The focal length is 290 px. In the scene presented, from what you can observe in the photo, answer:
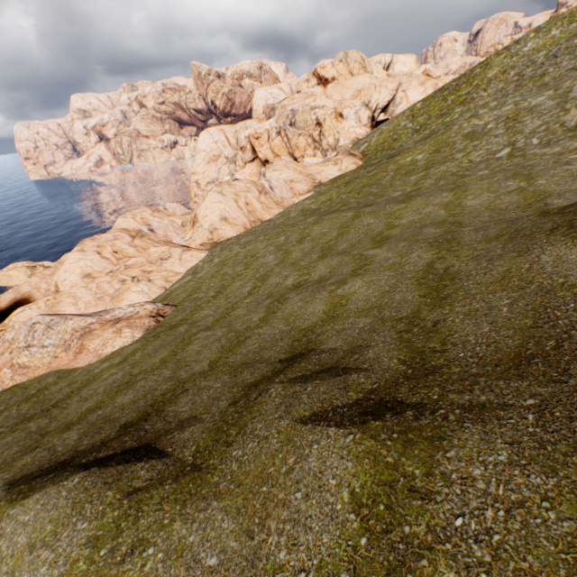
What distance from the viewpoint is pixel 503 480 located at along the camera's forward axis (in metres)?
2.89

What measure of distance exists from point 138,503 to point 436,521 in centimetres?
425

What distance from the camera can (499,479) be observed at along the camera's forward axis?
2.92 m

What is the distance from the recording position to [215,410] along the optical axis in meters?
6.71

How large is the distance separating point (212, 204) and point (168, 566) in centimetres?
3404

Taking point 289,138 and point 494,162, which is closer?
point 494,162

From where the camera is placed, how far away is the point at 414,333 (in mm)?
6645

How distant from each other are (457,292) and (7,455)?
43.5 ft

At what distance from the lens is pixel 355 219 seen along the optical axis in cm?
1961

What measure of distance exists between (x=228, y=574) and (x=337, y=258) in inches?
507

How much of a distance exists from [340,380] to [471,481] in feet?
8.97

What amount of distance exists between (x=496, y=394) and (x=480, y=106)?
53141 millimetres

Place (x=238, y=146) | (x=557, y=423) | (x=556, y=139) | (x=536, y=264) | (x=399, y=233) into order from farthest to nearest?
(x=238, y=146) > (x=556, y=139) > (x=399, y=233) > (x=536, y=264) > (x=557, y=423)

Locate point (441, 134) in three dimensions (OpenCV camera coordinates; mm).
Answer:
(16619, -16717, 31375)

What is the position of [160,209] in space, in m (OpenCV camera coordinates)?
(-25.87, -15.89, 58.09)

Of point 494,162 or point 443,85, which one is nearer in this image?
point 494,162

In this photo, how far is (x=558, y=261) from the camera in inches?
245

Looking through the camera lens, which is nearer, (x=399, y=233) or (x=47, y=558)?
(x=47, y=558)

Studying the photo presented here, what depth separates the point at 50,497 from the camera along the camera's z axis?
15.9 feet

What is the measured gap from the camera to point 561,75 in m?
33.3

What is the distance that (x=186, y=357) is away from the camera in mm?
11055

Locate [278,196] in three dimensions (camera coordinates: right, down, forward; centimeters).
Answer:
(-145, -1296, 4047)

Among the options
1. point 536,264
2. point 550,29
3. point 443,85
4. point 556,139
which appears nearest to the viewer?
point 536,264
